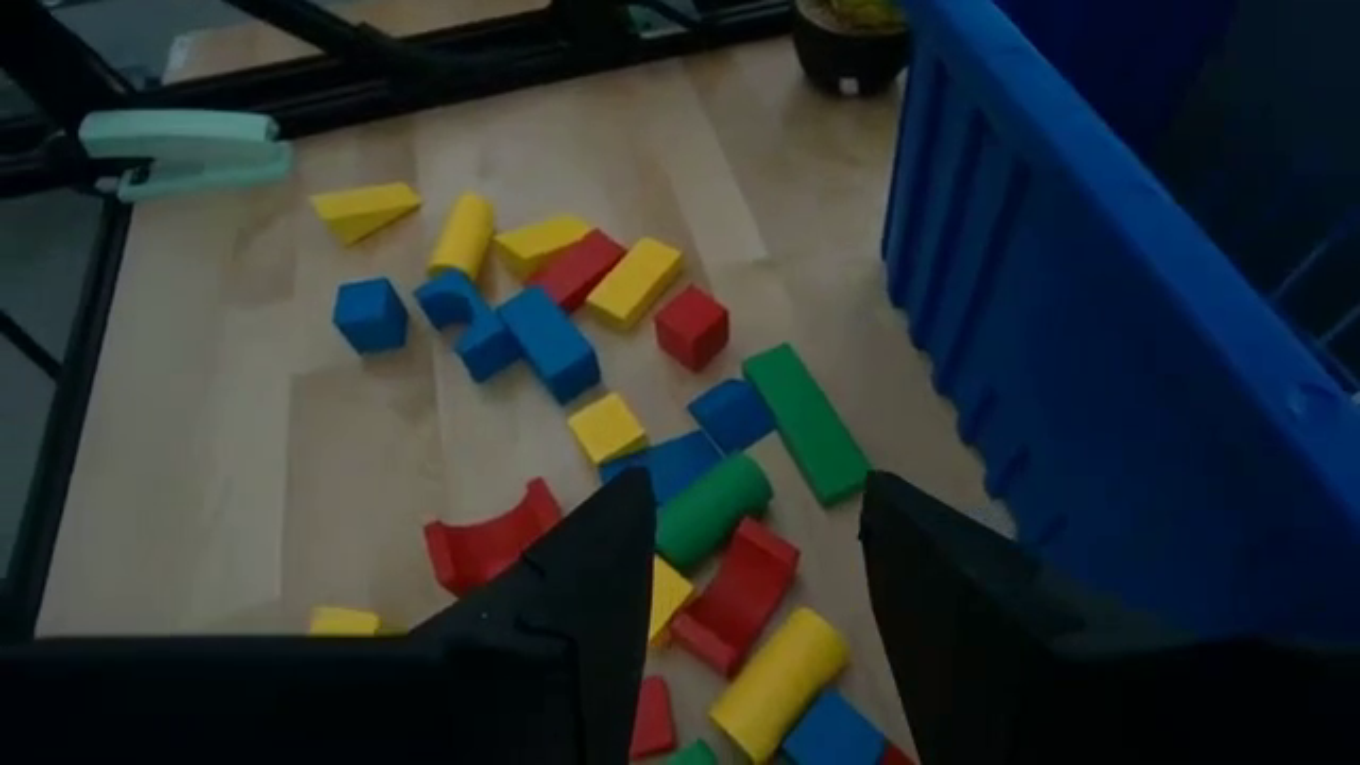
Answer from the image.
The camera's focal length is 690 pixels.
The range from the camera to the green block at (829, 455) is 34.3 cm.
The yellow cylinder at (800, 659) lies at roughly 27.5 cm from the camera.
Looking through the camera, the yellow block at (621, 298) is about 40.6 cm away.
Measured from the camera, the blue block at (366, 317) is 38.6 cm away.
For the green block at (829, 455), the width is 3.0 cm.
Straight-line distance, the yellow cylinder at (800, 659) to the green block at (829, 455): 10.4 cm.
